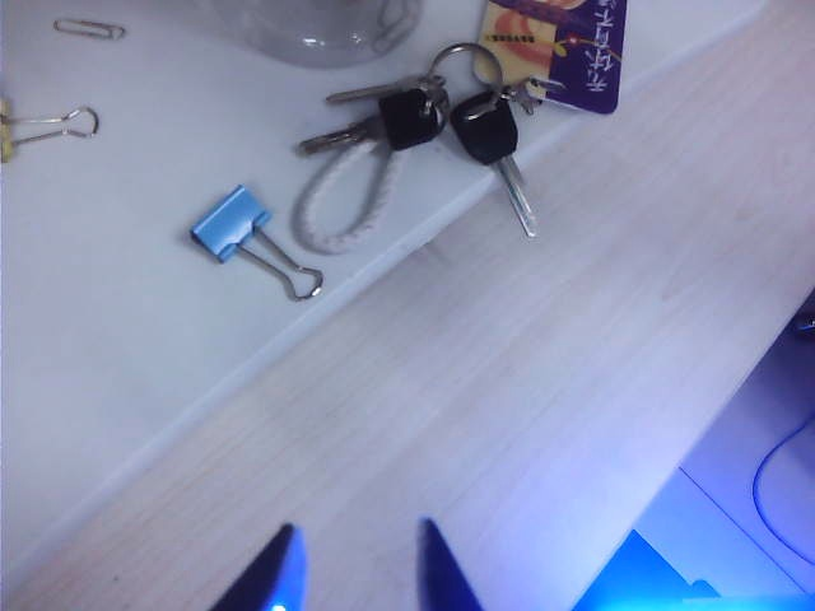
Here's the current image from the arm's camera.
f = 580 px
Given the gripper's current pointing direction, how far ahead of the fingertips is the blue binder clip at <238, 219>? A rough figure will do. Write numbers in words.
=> thirteen centimetres
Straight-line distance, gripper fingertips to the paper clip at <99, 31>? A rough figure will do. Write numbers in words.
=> twenty-four centimetres
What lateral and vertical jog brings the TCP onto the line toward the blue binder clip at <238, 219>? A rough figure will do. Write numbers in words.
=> left six centimetres, up one centimetre
